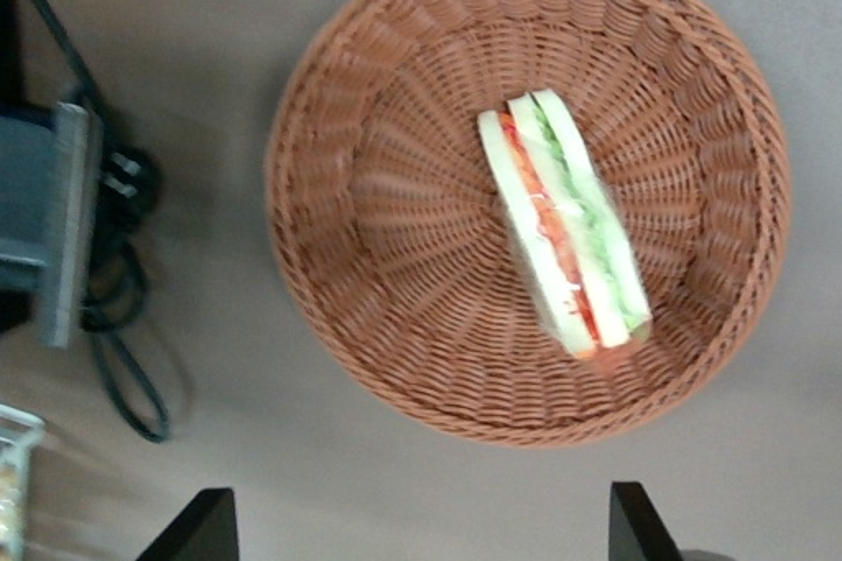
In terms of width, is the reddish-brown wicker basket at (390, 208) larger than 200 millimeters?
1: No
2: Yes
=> 2: Yes
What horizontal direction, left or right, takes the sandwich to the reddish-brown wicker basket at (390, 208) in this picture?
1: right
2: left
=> 2: left
